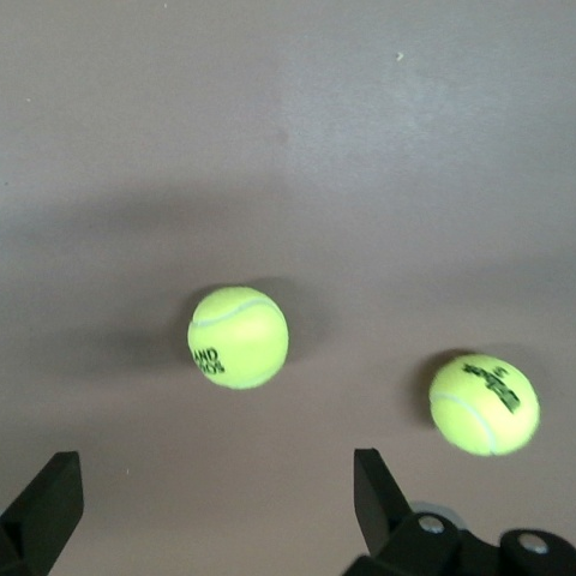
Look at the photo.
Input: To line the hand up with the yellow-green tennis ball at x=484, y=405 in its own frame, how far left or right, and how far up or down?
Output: 16.5 centimetres right, then 3.1 centimetres down
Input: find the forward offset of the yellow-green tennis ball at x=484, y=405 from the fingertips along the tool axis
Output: 13.2 centimetres
